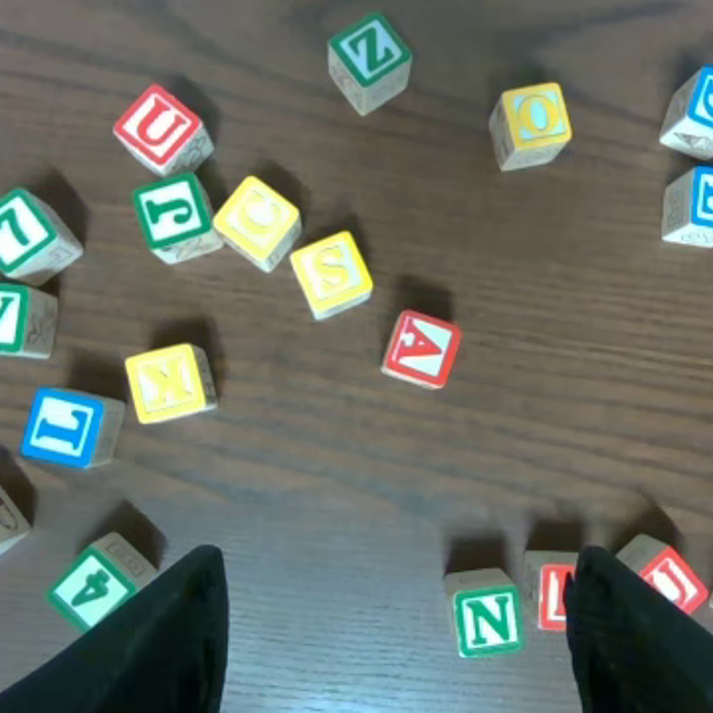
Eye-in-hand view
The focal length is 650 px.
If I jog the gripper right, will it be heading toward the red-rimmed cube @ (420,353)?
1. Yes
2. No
1. Yes

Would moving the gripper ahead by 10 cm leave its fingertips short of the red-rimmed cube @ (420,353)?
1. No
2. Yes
2. Yes

